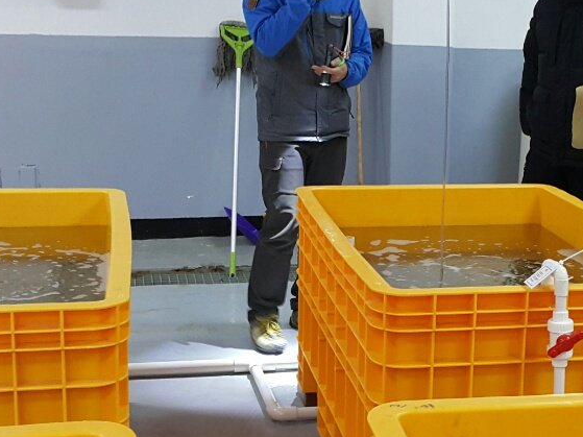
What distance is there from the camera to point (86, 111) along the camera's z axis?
4.69 m

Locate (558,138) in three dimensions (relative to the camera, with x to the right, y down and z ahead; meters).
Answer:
(0.80, -0.24, 2.94)

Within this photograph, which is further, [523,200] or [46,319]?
[523,200]

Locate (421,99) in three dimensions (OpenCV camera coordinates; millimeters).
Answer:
(597, -542, 4551)

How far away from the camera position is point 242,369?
307 cm

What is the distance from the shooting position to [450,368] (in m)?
1.68

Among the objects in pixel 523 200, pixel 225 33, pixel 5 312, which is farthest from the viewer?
pixel 225 33

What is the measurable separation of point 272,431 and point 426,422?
1502mm

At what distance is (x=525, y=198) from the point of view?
8.78 ft

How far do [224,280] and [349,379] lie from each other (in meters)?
2.25

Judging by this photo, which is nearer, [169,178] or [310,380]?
[310,380]

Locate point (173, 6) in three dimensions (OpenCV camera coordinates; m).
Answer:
(-0.52, -0.96, 4.67)

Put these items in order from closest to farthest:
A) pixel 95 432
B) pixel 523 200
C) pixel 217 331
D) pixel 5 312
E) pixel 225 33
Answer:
pixel 95 432
pixel 5 312
pixel 523 200
pixel 217 331
pixel 225 33

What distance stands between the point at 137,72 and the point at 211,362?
2.00 metres

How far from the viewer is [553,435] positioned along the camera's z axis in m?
1.23

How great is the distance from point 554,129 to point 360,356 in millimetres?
1401

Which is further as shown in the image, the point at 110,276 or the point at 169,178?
the point at 169,178

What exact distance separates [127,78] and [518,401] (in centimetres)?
372

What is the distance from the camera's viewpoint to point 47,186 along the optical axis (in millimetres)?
4766

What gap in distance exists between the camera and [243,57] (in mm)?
4622

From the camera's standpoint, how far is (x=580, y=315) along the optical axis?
164 centimetres

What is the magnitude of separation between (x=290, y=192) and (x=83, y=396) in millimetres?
1719

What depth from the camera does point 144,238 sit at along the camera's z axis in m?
4.90
